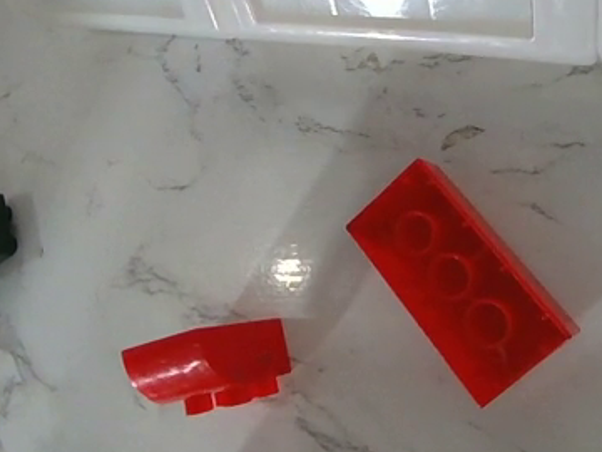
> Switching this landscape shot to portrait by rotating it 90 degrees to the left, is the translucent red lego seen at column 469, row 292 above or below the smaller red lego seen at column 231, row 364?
above
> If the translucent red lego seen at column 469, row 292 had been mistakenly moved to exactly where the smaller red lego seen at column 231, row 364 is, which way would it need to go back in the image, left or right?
right
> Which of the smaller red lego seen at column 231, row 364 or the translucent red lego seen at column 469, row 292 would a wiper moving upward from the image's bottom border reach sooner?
the smaller red lego
